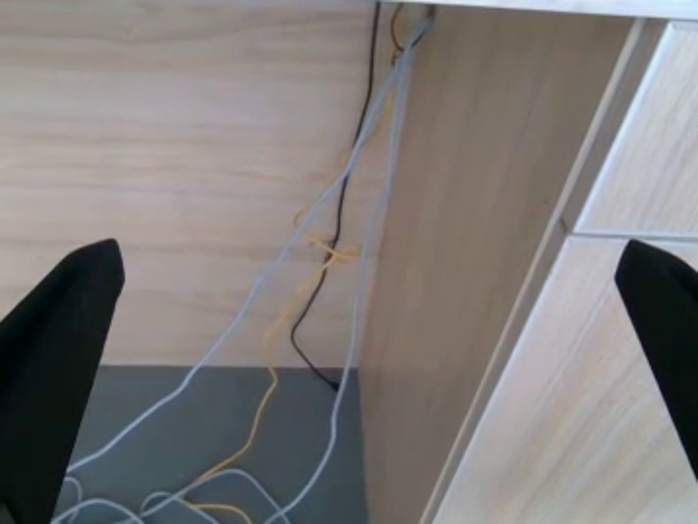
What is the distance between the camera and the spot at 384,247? about 103.5 centimetres
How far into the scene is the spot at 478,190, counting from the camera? about 55.8 centimetres
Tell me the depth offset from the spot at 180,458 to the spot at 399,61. about -34.5 centimetres
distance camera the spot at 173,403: about 122.3 centimetres
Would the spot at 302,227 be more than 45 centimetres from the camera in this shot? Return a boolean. true
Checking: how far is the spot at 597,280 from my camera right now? about 40.1 centimetres
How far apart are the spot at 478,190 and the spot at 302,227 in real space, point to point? about 52.2 centimetres
